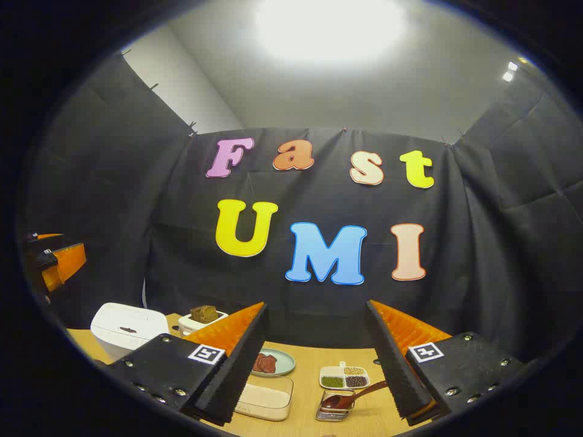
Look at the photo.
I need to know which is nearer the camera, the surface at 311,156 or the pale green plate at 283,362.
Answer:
The pale green plate at 283,362.
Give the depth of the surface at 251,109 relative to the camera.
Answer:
227.5 centimeters.
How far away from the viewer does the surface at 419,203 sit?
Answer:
80.3 centimeters.
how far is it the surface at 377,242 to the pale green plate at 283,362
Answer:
68.3 centimeters.
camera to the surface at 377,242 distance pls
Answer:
79.3 centimeters.
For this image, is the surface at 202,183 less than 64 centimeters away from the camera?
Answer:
No.
